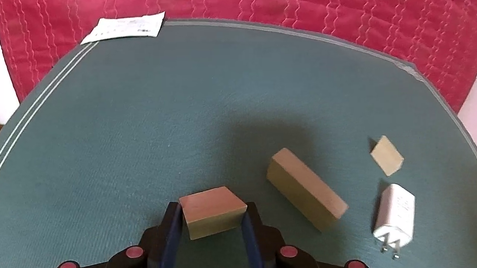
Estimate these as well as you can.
Grasp planning: width of the small pale wooden block seen at (211, 212)?
roughly 1.2 inches
Find the distance between the paper slip and the camera.
roughly 14.3 inches
